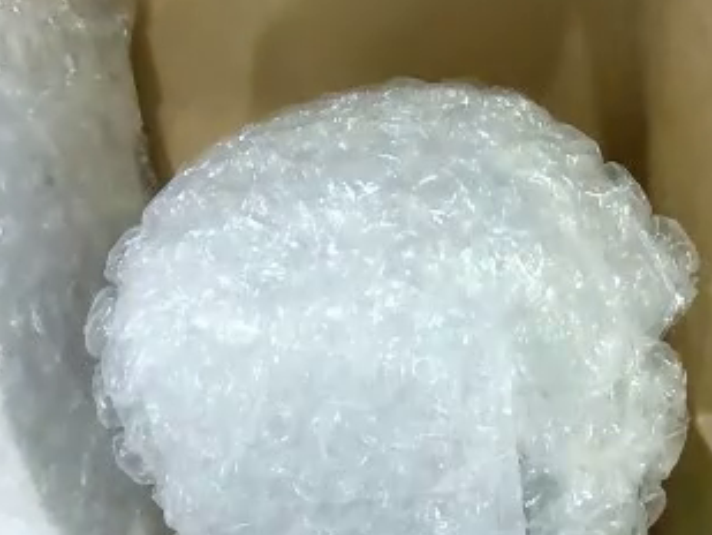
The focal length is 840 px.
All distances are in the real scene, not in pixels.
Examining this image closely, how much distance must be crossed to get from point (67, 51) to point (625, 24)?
0.386 feet

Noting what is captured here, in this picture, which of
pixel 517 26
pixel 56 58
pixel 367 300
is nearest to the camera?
pixel 367 300

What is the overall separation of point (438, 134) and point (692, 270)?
4.7 centimetres

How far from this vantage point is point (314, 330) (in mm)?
96

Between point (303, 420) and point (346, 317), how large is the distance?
14 millimetres

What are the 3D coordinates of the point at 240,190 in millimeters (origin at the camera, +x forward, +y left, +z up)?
(103, 14, 9)

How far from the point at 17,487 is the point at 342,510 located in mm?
95

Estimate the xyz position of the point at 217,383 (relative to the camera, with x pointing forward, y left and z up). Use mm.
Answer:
(101, 17, -14)

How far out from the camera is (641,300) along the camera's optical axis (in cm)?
10.3

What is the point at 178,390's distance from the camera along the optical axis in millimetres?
103

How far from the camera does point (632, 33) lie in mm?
172

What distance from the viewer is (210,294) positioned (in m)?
0.101

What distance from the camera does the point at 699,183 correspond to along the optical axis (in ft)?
0.399

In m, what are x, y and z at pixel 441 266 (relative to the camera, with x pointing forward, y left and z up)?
(0.094, -0.010, 0.000)

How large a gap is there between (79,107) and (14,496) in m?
0.082

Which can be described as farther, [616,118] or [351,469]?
[616,118]

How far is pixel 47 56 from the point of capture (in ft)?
0.487

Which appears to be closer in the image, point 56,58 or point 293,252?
point 293,252

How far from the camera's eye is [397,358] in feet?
0.311

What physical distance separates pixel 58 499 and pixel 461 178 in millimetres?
117

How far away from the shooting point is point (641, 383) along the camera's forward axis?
0.103 metres

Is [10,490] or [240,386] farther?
[10,490]

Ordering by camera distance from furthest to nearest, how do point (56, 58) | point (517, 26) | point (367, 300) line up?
1. point (517, 26)
2. point (56, 58)
3. point (367, 300)
